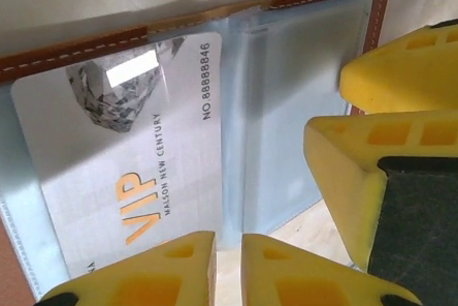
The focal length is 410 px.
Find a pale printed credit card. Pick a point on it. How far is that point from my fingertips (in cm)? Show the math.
Where the fingertips would meet: pixel (229, 252), depth ≈ 9.4 cm
Pale printed credit card: pixel (122, 128), depth ≈ 10.9 cm
Forward = object depth - fingertip depth = 10.9 - 9.4 = 1.5 cm
Right of the fingertips ≈ -2.9 cm
Down from the fingertips ≈ -2.8 cm
Straight-line distance = sqrt(forward^2 + right^2 + down^2) = sqrt(1.5^2 + (-2.9)^2 + (-2.8)^2) = 4.3 cm
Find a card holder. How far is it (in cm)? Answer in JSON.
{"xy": [287, 46], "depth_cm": 13.3}
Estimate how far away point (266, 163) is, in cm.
15.1
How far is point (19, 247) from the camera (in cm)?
11.2
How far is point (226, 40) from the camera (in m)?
0.12
